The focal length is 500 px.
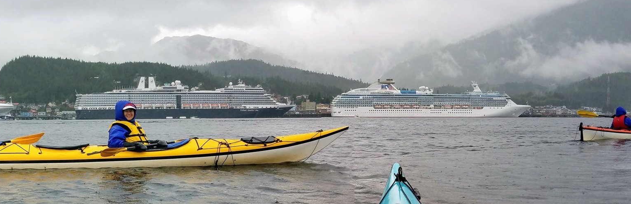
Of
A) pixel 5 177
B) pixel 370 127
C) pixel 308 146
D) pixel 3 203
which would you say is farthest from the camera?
pixel 370 127

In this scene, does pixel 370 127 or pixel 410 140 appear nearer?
pixel 410 140

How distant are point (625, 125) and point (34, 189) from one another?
22475mm

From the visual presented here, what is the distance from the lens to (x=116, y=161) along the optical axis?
11.2 m

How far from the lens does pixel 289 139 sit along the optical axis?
12.3 meters

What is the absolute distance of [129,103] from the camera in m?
11.5

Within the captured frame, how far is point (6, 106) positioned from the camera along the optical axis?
75399mm

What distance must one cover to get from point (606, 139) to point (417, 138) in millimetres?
8306

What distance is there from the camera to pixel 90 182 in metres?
9.55

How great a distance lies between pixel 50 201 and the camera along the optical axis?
7.65 meters

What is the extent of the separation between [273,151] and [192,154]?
6.35 feet

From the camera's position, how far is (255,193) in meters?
8.49

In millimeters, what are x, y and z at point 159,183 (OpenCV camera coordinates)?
(-3010, 1571, 9472)

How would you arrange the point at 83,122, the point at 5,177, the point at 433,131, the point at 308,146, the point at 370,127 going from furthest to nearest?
the point at 83,122
the point at 370,127
the point at 433,131
the point at 308,146
the point at 5,177

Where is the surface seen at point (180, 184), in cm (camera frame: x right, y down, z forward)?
(-257, 157, 933)

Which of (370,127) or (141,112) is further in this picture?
(141,112)

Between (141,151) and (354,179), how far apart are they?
4885mm

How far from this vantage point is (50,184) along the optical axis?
30.6ft

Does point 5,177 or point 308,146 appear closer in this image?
point 5,177

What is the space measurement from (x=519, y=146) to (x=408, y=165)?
9.08 meters

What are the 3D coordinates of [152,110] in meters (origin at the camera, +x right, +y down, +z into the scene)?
(-25.67, 1.31, 78.26)

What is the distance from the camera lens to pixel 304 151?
1264cm

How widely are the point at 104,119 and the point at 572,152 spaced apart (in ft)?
246
